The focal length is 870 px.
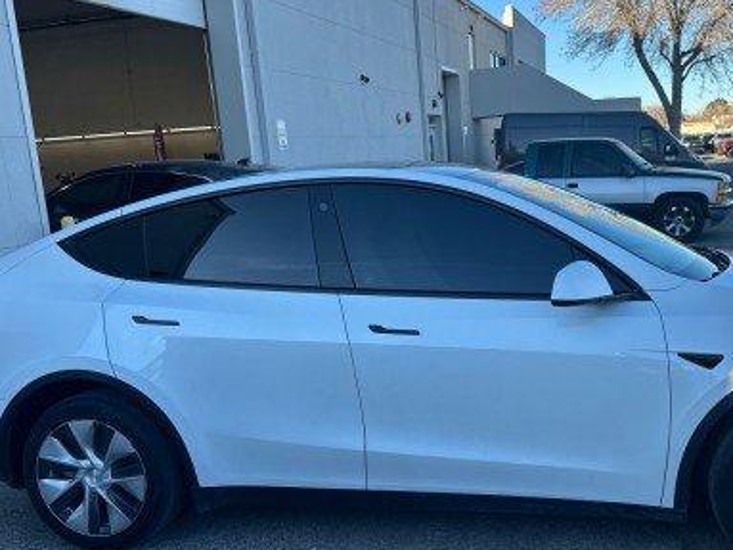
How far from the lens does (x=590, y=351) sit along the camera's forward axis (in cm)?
325

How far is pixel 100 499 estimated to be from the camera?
395 centimetres

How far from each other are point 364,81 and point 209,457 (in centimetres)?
1764

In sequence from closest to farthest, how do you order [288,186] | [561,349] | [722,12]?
[561,349] < [288,186] < [722,12]

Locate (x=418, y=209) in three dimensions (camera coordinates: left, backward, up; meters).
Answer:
(-0.22, -3.68, 0.27)

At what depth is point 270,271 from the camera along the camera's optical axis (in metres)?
3.79

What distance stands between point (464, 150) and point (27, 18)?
1766cm

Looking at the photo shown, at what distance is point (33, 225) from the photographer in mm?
9070

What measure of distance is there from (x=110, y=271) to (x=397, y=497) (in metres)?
1.65

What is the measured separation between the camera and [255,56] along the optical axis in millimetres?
14664

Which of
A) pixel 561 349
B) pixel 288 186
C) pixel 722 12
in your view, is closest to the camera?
pixel 561 349

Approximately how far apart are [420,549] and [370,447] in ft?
1.89

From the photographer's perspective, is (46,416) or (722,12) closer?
(46,416)

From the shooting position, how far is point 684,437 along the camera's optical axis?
10.5 ft

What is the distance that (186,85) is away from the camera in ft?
68.5

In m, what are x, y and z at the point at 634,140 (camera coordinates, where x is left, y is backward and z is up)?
(-6.30, -20.22, 3.14)

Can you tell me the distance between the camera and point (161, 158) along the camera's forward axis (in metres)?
21.6

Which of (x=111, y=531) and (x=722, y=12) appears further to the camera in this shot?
(x=722, y=12)

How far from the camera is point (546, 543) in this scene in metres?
3.70

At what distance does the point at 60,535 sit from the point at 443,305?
212 centimetres

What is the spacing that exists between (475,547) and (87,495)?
1.76m

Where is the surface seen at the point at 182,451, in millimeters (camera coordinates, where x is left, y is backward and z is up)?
(807, -3868, -779)
